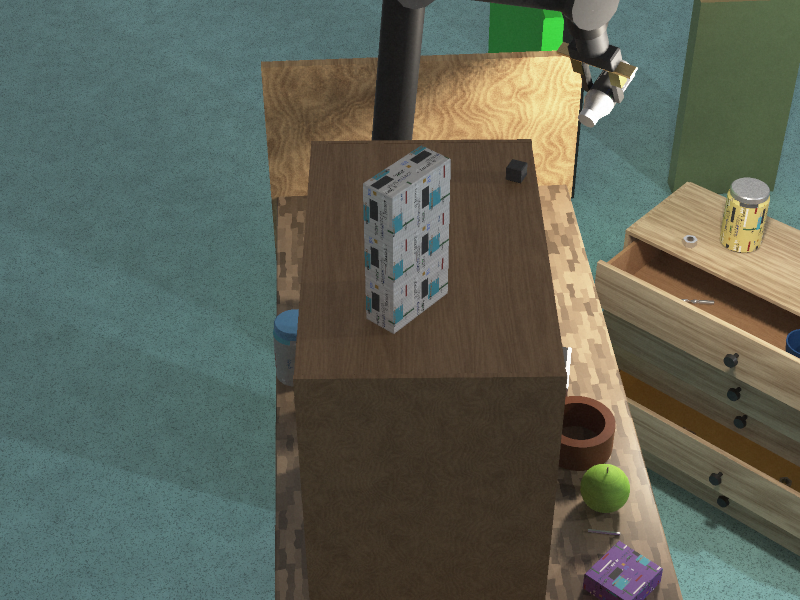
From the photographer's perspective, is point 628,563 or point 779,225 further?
point 779,225

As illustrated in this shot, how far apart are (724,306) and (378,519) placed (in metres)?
1.558

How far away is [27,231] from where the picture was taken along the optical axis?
3869mm

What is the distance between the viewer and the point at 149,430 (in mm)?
3256

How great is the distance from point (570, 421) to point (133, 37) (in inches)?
123.86

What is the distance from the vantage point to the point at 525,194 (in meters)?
1.557

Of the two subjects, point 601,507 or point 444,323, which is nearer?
point 444,323

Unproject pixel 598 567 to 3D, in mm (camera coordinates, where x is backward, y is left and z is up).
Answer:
(-1787, -259, -349)

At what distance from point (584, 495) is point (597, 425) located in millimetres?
156

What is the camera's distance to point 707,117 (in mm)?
3818

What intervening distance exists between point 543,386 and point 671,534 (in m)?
1.785

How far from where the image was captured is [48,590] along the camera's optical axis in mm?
2891

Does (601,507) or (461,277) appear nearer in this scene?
(461,277)

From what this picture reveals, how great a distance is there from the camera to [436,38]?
4715 millimetres

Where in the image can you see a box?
(406, 238)

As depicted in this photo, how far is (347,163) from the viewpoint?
5.273 feet

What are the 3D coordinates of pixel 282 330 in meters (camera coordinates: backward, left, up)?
(-2.032, 0.174, -0.045)

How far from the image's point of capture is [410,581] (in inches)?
59.71
